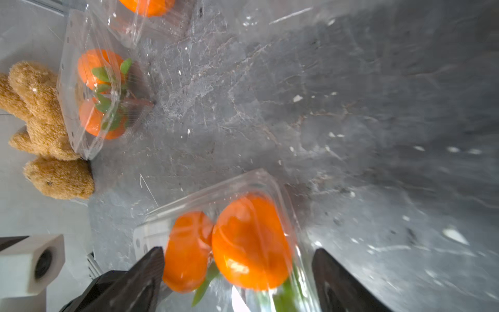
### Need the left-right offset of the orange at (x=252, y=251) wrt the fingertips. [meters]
0.007 right

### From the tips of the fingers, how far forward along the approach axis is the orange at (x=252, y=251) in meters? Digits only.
0.017

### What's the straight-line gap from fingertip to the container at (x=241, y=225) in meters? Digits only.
0.033

